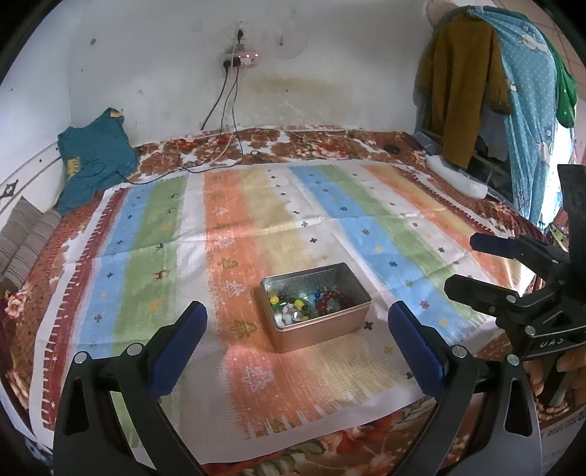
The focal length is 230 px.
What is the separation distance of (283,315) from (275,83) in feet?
3.53

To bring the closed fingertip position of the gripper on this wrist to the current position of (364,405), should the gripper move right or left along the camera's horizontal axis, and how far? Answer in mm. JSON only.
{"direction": "right", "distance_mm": 80}

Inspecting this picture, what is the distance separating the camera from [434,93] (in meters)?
0.95

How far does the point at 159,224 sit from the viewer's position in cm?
49.0

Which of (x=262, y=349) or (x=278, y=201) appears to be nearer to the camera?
(x=262, y=349)

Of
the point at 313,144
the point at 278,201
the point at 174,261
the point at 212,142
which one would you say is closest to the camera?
the point at 174,261

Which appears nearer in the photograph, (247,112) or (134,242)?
(134,242)

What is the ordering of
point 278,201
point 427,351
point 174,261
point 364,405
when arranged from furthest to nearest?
point 278,201 > point 174,261 > point 364,405 > point 427,351

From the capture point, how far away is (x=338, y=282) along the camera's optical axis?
37.6 centimetres

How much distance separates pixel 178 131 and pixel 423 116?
1.51 metres

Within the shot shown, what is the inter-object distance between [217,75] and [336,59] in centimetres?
62.0

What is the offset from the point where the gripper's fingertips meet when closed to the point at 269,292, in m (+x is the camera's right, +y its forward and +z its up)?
(-0.042, 0.208, -0.044)

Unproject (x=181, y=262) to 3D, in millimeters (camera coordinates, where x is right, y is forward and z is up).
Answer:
(-228, 401, -41)

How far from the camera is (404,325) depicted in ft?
0.30

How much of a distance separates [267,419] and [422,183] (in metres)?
1.03

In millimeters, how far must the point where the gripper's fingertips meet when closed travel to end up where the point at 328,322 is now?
171

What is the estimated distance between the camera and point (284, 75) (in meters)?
0.90

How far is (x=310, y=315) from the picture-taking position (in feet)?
1.12

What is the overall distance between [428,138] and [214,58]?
1317mm

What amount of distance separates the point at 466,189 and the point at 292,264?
3.124ft

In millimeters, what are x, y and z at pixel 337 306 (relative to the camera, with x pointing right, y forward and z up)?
(66, 357, -107)

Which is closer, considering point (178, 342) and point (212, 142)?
point (178, 342)

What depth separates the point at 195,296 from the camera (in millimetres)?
342

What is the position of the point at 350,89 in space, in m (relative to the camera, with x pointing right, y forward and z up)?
(0.299, 1.025, 0.854)

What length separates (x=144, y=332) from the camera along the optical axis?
271mm

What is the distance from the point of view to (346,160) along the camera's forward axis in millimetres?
972

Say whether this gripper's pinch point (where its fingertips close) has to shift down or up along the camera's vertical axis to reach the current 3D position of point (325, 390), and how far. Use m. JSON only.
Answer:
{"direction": "down", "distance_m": 0.153}
